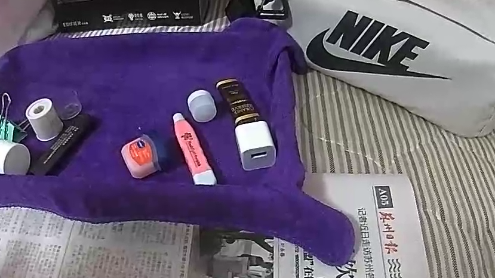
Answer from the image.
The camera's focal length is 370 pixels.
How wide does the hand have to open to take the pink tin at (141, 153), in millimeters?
40 mm
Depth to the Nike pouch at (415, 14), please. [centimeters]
27.4 cm
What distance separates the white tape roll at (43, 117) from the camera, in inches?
12.2 in
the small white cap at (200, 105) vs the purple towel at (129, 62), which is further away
the purple towel
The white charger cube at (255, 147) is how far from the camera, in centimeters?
28.0 cm
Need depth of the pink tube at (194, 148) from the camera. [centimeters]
29.9 cm
